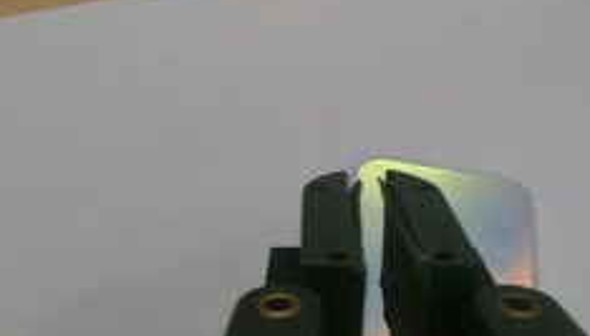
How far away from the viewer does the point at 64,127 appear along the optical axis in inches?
10.35

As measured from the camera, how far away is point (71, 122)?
0.265m

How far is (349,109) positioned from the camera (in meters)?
0.275

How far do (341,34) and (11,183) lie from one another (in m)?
0.196

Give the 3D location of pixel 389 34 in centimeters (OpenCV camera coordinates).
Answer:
(5.7, -8.0, 32.9)

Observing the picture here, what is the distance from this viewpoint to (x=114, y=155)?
9.77 inches

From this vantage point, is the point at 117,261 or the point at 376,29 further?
the point at 376,29

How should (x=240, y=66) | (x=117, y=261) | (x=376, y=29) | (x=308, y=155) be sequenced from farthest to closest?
1. (x=376, y=29)
2. (x=240, y=66)
3. (x=308, y=155)
4. (x=117, y=261)

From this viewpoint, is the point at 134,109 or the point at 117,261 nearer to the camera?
the point at 117,261

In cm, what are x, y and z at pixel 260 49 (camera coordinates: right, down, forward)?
(-1.9, -6.7, 31.5)

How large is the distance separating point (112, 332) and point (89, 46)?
190 mm

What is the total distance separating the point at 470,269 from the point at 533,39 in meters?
0.296

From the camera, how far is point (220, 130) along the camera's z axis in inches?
10.30

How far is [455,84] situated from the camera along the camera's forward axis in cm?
29.1

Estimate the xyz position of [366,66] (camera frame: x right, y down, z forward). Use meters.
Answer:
(0.040, -0.056, 0.303)

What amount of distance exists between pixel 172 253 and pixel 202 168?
0.048m

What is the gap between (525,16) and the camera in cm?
34.8

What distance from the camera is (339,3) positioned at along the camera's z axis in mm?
357

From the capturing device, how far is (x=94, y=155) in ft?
0.814

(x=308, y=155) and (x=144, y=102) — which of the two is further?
(x=144, y=102)

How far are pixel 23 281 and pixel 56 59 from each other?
151mm

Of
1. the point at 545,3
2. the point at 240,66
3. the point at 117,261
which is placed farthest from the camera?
the point at 545,3

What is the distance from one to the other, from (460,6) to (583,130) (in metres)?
0.132
